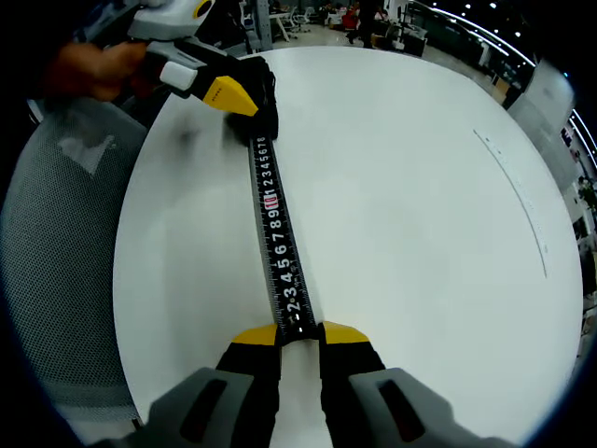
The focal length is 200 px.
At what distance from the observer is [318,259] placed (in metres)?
0.146

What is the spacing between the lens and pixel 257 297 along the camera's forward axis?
13.6 cm

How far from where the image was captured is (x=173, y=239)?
0.512 feet

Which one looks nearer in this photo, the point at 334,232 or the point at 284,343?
the point at 284,343

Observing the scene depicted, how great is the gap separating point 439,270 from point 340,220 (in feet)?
0.326

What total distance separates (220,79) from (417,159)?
0.708 ft

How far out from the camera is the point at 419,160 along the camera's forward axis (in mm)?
186

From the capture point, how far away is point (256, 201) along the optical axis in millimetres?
158

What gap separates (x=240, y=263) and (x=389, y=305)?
0.389 ft

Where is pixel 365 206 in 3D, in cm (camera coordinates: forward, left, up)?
(16.3, -5.5, 2.1)

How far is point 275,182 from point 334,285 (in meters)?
0.093

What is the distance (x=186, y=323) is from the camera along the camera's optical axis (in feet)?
0.416

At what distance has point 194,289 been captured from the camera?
5.43 inches

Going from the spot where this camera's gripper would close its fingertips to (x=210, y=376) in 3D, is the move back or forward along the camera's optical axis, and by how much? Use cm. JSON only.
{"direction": "back", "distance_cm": 7.4}

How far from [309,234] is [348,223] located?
33 millimetres

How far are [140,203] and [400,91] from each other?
1.446ft

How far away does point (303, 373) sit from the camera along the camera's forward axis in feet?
0.367

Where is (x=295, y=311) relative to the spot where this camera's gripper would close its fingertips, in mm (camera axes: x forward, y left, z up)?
(-9, 8, 11)

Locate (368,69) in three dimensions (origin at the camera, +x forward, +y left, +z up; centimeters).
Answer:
(30.1, -14.6, 34.9)

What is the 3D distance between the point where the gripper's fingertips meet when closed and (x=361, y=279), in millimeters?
50

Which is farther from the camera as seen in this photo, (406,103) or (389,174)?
(406,103)

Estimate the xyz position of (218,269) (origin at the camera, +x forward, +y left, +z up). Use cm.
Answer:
(14.5, 6.5, -3.0)

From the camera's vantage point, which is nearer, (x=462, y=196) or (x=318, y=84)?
(x=462, y=196)

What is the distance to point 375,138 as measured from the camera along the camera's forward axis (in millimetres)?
198

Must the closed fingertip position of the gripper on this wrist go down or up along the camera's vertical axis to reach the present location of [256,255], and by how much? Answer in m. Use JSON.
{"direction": "up", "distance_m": 0.043}

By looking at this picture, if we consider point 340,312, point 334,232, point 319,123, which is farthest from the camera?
point 319,123

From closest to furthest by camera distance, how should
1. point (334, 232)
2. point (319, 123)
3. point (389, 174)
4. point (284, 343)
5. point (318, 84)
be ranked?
point (284, 343)
point (334, 232)
point (389, 174)
point (319, 123)
point (318, 84)
